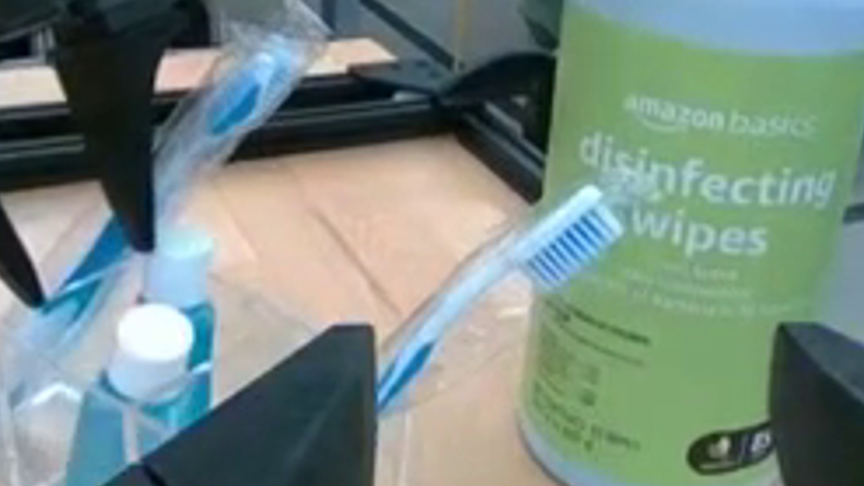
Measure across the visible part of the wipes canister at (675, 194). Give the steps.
Physical size ≈ 9.6 cm
Endpoints: (548, 169), (836, 227)
Apparent size = √((836 - 548)² + (227 - 169)²) = 294 px
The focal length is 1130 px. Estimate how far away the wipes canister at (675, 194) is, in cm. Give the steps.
Depth = focal length · physical size / apparent size = 1130 · 9.6 / 294 = 36.9 cm
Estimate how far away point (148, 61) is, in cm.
34.6
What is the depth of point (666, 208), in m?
0.358
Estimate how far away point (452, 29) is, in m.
3.357
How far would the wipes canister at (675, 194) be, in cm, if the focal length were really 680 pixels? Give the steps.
Depth = focal length · physical size / apparent size = 680 · 9.6 / 294 = 22.2 cm
